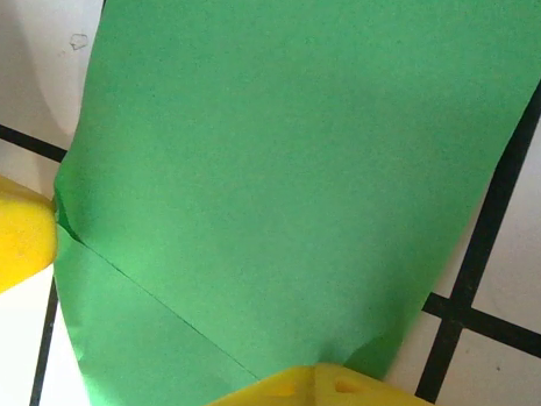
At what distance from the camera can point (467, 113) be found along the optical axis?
0.08 metres

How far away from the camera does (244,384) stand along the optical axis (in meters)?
0.10

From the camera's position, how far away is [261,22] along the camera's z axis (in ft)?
0.32

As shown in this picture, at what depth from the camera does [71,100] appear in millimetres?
125

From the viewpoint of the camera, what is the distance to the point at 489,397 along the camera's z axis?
7.8 cm

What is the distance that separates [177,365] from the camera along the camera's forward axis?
0.11 metres

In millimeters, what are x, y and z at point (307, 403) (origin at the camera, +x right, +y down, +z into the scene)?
(6, 32, 72)

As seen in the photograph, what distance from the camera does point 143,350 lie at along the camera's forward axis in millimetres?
114

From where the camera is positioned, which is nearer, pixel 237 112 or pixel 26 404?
pixel 237 112

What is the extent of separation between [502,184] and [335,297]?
0.04m

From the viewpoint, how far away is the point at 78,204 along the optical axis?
4.89 inches

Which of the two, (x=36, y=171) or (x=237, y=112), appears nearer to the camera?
(x=237, y=112)

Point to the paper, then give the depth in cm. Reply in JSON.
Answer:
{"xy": [315, 148], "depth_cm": 9.2}

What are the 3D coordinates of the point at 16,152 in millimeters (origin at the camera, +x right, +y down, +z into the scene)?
(-72, -14, 137)

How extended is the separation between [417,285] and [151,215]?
6.4 centimetres

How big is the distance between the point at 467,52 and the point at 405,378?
0.06 m

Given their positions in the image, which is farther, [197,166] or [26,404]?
[26,404]
